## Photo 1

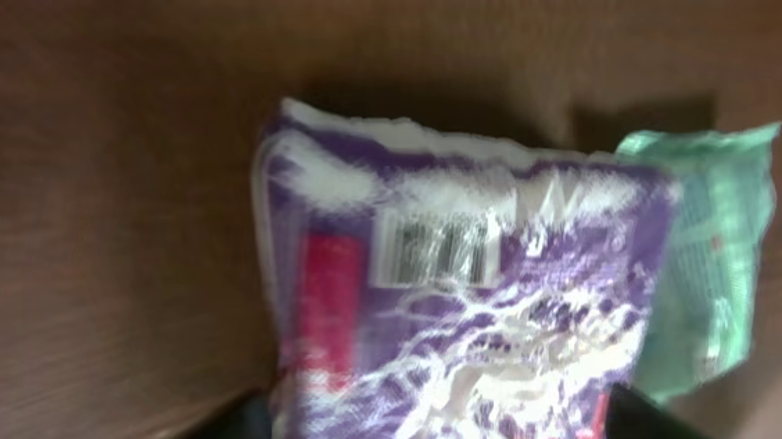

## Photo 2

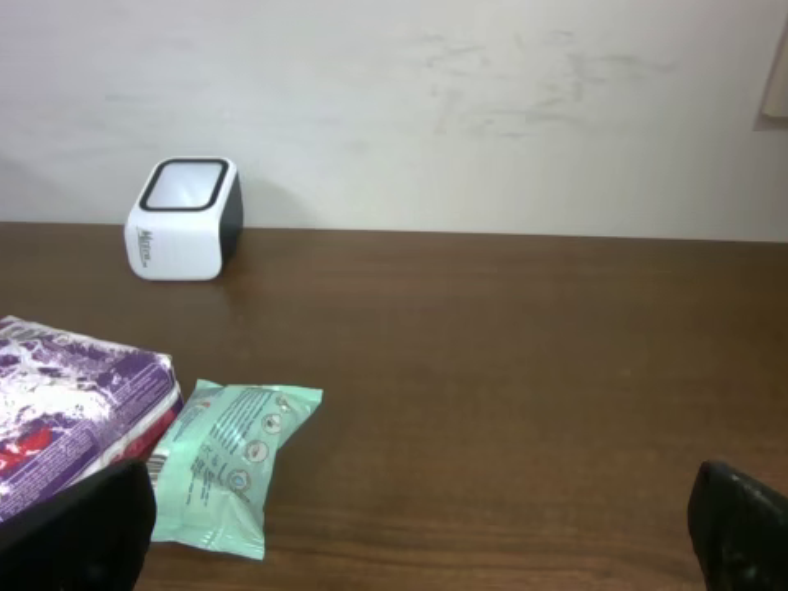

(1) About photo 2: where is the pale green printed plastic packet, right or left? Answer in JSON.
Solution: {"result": "left"}
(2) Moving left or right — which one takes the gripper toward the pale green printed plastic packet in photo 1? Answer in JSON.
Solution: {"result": "right"}
